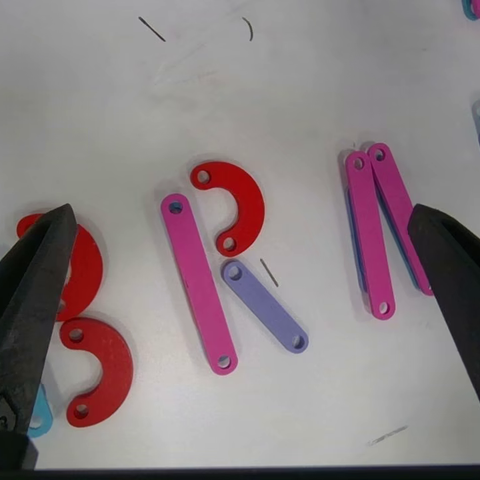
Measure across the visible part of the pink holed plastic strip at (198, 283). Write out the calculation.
True size ≈ 13.1 cm
Edges: (171, 195), (227, 373)
Size in pixels = sqrt((227 - 171)^2 + (373 - 195)^2) = 187 px
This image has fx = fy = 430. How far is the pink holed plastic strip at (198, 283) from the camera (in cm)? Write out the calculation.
Distance = focal length * true size / size in pixels = 430 * 13.1 / 187 = 30.1 cm
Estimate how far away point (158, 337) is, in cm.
30.0
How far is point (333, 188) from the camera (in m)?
0.33
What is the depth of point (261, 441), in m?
0.32
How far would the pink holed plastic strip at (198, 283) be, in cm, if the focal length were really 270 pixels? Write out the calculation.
Distance = focal length * true size / size in pixels = 270 * 13.1 / 187 = 18.9 cm
